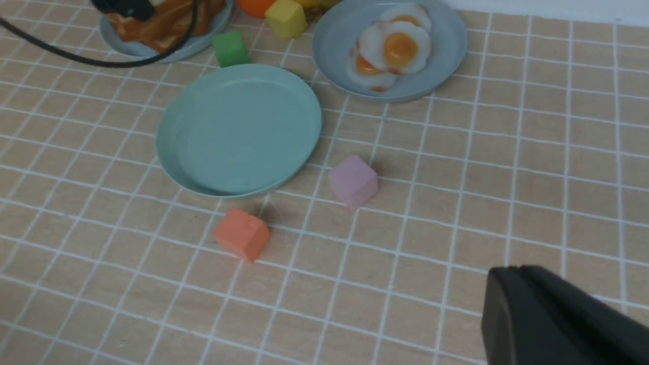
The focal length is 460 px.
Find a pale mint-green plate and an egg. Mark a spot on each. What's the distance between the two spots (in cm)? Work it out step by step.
Pale mint-green plate: at (240, 128), depth ≈ 53.6 cm
Egg: at (377, 80), depth ≈ 53.3 cm
Offset across the image ≈ 16.9 cm
Depth offset = 53.6 − 53.3 = 0.3 cm
Total distance = √(offset across the image² + depth offset²) = √(16.9² + 0.3²) = 16.9 cm
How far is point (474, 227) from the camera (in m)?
0.44
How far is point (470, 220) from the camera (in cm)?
44.5
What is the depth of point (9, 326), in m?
0.45
